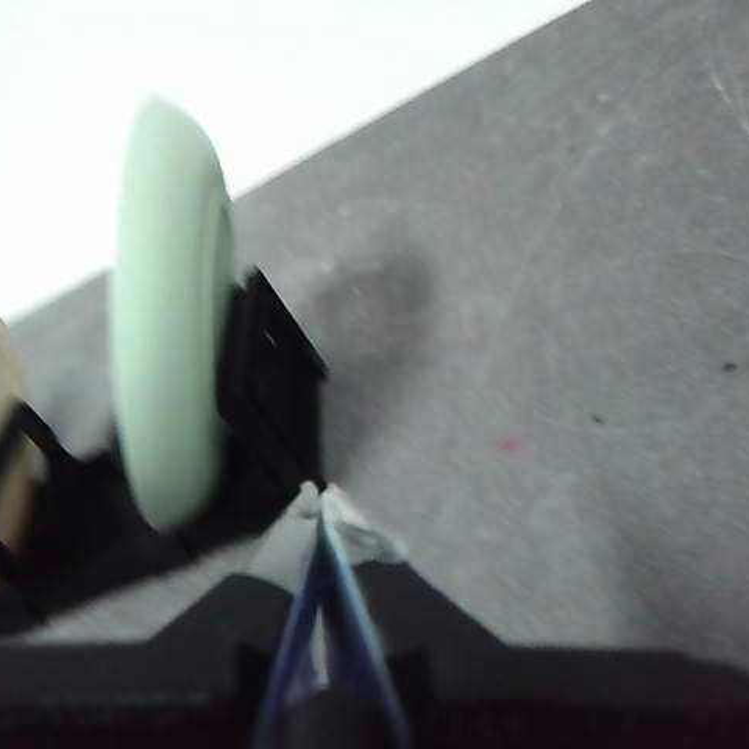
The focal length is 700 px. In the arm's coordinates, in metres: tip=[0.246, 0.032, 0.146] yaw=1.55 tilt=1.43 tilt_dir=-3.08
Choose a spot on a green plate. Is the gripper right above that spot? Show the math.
Green plate: at (170, 312)
Going straight down, the gripper lands: below the image
Gap right in the image ≈ -0.060 m
Gap up in the image ≈ 0.131 m
Image right, in the arm's axes = (cos(yaw), sin(yaw)) = (cos(1.55), sin(1.55)) = (0.021, 1.000)
Image up, in the arm's axes = (-sin(yaw), cos(yaw)) = (-1.000, 0.021)
Move = gap right · image right + gap up · image up = -0.060 · (0.021, 1.000) + 0.131 · (-1.000, 0.021) = (-0.132, -0.057) m
Target = tip + move = (0.246, 0.032) + (-0.132, -0.057) = (0.114, -0.025) m
Length of the move = √((-0.132)² + (-0.057)²) = 0.144 m
Lined up (within 0.02 m)? 0.144 ≥ 0.02, so no
